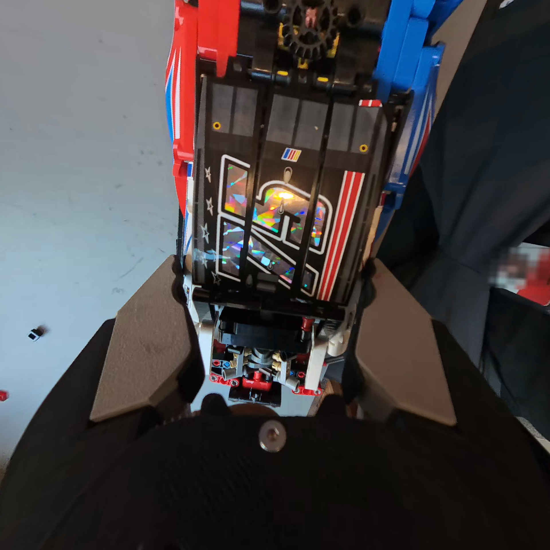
* **measured depth of the spot at (x=161, y=193):** 0.16 meters
* **camera depth of the spot at (x=336, y=473):** 0.04 meters
* **the spot at (x=453, y=87) observed depth:** 0.26 meters
* **farther one between the spot at (x=325, y=184) and the spot at (x=106, y=88):** the spot at (x=106, y=88)
* **lens-to-spot at (x=320, y=263) distance:** 0.10 meters
* **measured depth of the spot at (x=130, y=327):** 0.08 meters
* **the spot at (x=336, y=473)–the spot at (x=161, y=193) distance:** 0.17 meters
